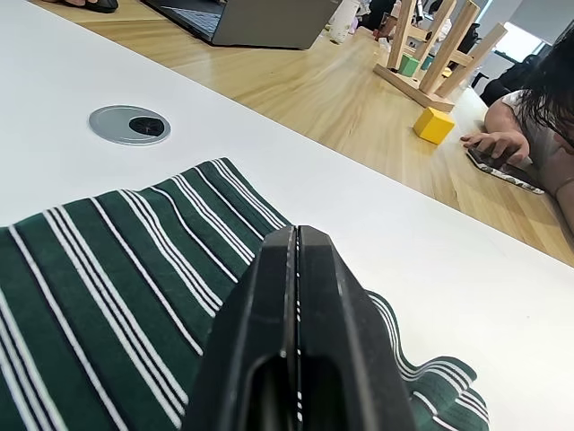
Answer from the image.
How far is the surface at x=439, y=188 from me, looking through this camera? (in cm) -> 39.0
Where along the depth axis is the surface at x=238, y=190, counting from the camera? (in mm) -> 215
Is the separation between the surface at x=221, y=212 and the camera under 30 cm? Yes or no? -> Yes.
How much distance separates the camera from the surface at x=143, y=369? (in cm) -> 12.1
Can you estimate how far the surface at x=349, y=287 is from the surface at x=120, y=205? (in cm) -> 15.5
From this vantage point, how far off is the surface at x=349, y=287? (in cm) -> 6.6
